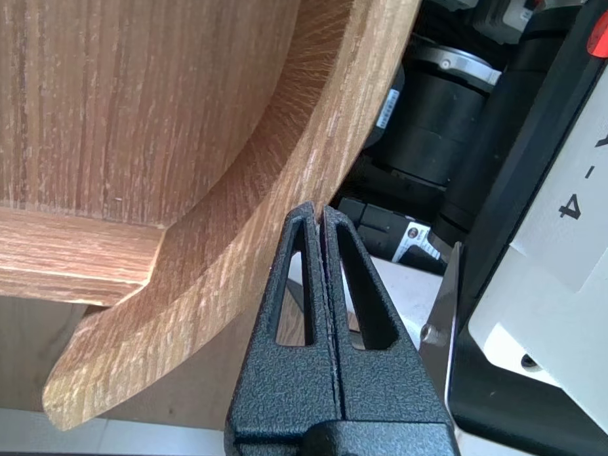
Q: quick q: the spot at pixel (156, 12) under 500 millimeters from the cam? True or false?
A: true
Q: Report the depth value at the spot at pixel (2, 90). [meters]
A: 0.195 meters
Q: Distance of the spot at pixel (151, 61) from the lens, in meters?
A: 0.198 meters
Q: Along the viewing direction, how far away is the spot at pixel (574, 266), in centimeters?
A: 16.6 centimeters
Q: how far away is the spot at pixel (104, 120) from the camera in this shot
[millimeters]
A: 204 millimeters
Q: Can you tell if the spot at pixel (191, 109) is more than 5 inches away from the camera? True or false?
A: true
